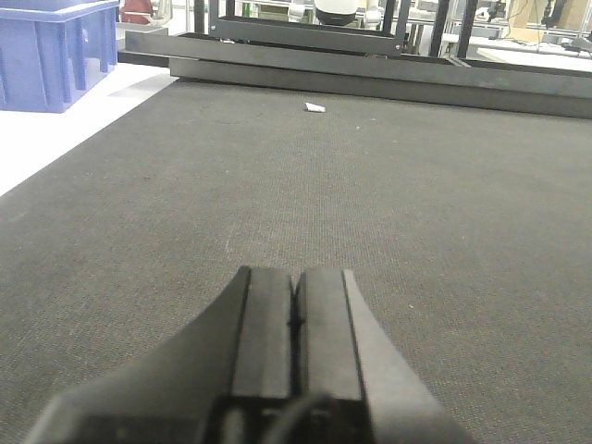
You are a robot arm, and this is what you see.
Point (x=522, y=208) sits 518 millimetres from the camera.
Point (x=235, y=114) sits 774 millimetres from the camera.
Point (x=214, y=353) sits 82 millimetres from the camera.
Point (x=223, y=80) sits 963 millimetres from the camera.
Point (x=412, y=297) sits 343 millimetres from the camera.
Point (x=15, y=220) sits 403 millimetres from the camera.
